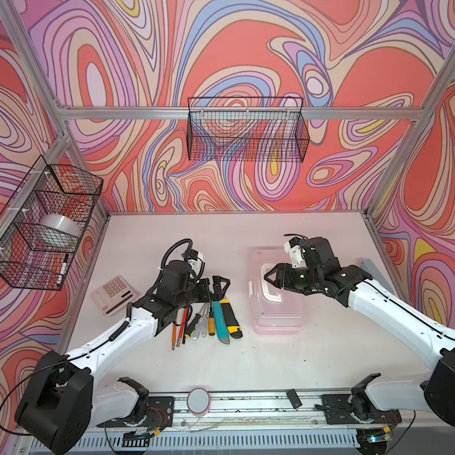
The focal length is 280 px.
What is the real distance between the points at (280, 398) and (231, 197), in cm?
78.6
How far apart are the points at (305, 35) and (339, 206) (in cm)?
70.8
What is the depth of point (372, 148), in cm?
105.5
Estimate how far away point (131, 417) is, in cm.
64.2
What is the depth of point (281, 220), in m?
1.254
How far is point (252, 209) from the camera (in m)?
1.270
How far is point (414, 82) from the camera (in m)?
0.866
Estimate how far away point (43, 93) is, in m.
0.847
